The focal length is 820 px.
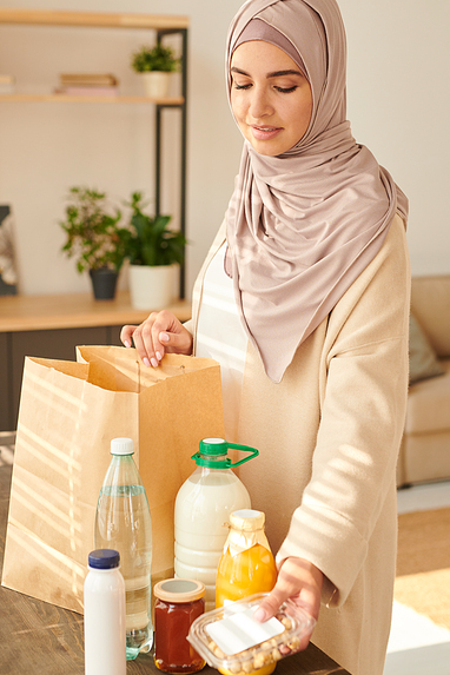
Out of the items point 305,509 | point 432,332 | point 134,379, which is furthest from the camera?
point 432,332

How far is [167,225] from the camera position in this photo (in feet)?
12.5

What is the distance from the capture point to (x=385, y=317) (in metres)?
1.05

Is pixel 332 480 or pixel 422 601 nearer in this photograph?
pixel 332 480

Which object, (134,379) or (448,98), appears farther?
(448,98)

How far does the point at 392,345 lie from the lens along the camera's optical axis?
3.43 feet

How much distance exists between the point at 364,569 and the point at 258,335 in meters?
0.37

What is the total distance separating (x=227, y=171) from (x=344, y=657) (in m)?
3.14

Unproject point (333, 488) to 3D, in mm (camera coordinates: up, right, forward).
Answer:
(-178, 129, 973)

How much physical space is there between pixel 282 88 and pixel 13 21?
2604 millimetres

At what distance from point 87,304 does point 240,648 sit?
113 inches

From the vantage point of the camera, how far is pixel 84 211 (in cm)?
367

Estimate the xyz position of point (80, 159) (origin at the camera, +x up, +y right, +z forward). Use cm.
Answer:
(81, -66, 378)

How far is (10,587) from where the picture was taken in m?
1.05

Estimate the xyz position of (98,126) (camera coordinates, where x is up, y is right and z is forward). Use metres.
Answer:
(0.97, -0.58, 3.78)

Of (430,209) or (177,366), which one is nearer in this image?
(177,366)

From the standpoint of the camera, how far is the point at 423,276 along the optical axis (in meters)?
4.46

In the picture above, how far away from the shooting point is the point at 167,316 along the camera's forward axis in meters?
1.33

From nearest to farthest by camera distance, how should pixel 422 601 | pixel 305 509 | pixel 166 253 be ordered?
pixel 305 509
pixel 422 601
pixel 166 253

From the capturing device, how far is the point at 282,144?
116cm

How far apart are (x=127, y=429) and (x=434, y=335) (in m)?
3.45

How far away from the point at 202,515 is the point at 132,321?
101 inches

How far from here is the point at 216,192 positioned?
4.05 meters
